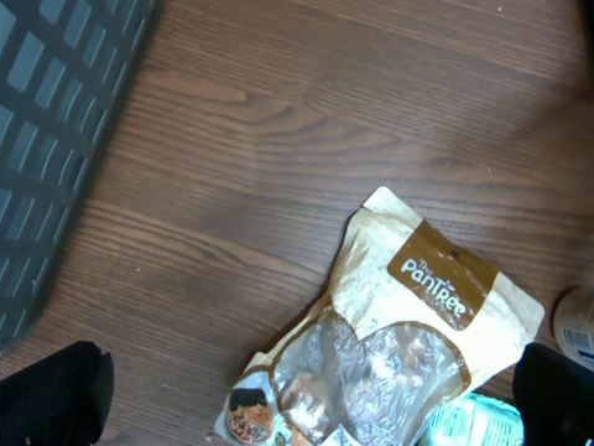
> Which one is less deep in the scene, the spot at [386, 87] or the tan snack pouch located at [422, 323]?
(A) the tan snack pouch located at [422, 323]
(B) the spot at [386, 87]
(A) the tan snack pouch located at [422, 323]
> Which is closer to the camera if you compare the spot at [5, 291] and the spot at [316, 43]?
(A) the spot at [5, 291]
(B) the spot at [316, 43]
(A) the spot at [5, 291]
> Where along the depth axis is the spot at [162, 377], counting from the camera?
(A) 4.6 centimetres
(B) 8.7 centimetres
(C) 31.0 centimetres
(D) 16.4 centimetres
(C) 31.0 centimetres
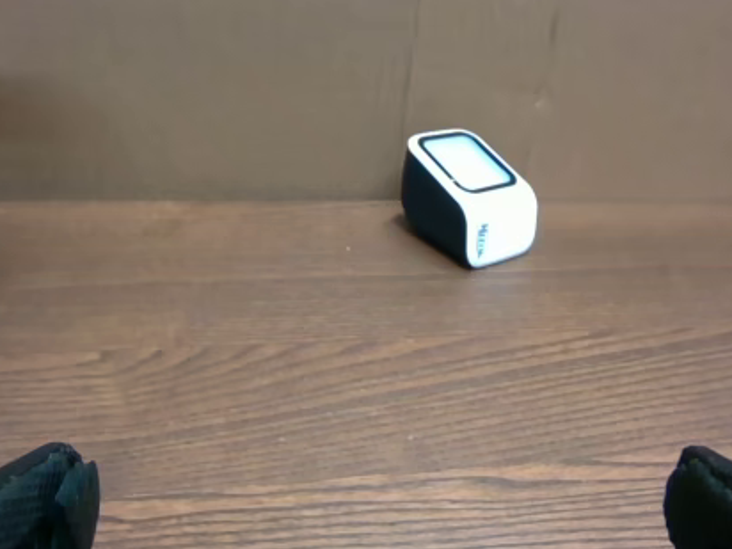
> Which one is less deep in the scene, the spot at [141, 278] or the spot at [604, 402]?
(A) the spot at [604, 402]
(B) the spot at [141, 278]
(A) the spot at [604, 402]
> Which is closer to the camera if you compare the spot at [343, 334] and the spot at [313, 269]?
(A) the spot at [343, 334]
(B) the spot at [313, 269]
(A) the spot at [343, 334]
> Where along the depth axis is the spot at [665, 91], counting from the camera?
(A) 63.1 centimetres
(B) 43.4 centimetres
(A) 63.1 centimetres
